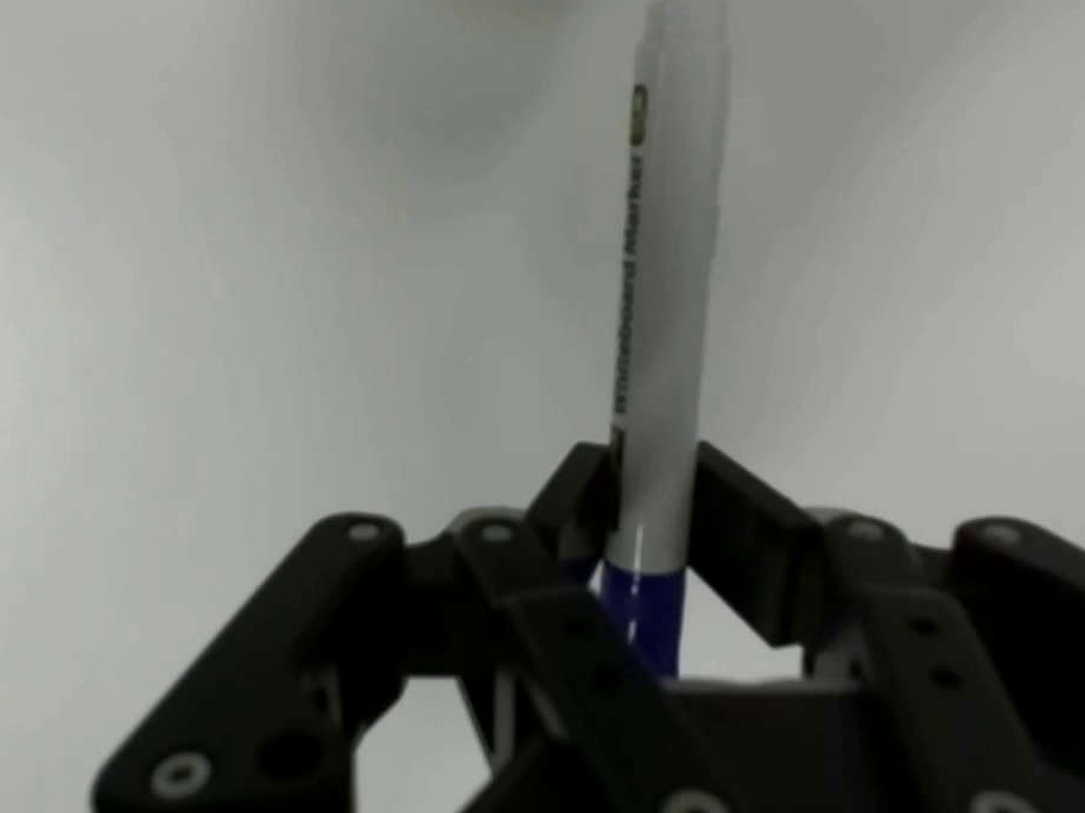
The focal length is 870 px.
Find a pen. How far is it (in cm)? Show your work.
Position in the image: (679, 96)
Edges: (617, 331), (702, 338)
Span in the image = sqrt((702 - 617)^2 + (338 - 331)^2) = 85 px
Actual span ≈ 1.4 cm
Depth = focal length * actual span / span in the image = 870 * 1.4 / 85 = 14.3 cm
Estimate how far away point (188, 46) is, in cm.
24.2
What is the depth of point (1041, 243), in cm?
30.4
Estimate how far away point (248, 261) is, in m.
0.275
